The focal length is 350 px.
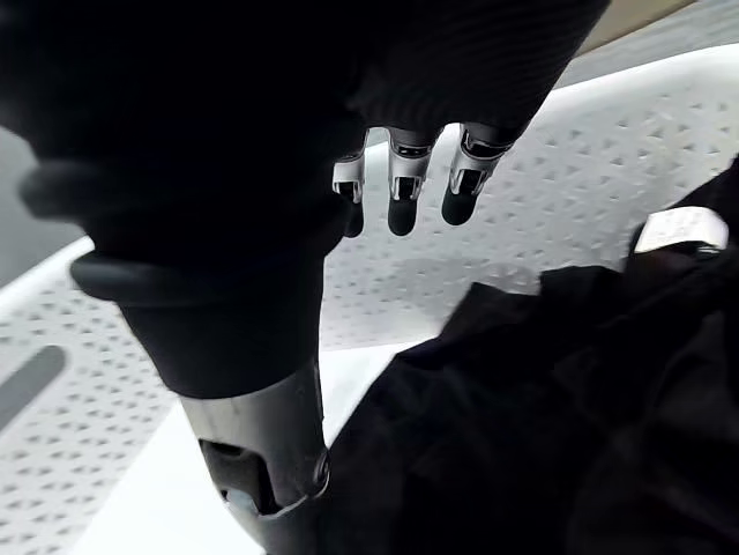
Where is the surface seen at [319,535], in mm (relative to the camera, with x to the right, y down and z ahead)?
(-12, 67, 95)

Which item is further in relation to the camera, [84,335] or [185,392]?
[84,335]

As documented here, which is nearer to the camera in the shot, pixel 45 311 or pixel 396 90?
pixel 396 90

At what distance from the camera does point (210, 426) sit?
2.51 inches

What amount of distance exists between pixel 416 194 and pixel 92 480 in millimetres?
287

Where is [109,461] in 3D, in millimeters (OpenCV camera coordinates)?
(-180, 123, 247)

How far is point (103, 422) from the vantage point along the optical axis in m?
0.252

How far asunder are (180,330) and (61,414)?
0.260 m

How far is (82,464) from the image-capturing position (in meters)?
0.237

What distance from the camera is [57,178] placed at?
4.9 centimetres

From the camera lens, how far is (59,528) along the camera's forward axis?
0.214m

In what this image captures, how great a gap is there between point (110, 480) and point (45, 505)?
37 mm

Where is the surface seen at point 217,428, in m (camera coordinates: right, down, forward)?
(-0.026, 0.025, 0.063)

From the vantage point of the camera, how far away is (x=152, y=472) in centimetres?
24.8

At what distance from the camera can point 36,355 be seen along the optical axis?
0.222 metres

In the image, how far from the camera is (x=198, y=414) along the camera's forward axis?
0.211 feet

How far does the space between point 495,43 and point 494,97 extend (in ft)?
0.048

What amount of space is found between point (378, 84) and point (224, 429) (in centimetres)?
6.9

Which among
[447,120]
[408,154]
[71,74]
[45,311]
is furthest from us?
[45,311]

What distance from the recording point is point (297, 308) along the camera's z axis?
0.064 metres

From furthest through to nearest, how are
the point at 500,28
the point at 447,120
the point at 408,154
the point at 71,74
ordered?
the point at 408,154 > the point at 447,120 > the point at 500,28 > the point at 71,74

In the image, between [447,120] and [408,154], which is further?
[408,154]

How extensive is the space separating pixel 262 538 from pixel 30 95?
0.085m
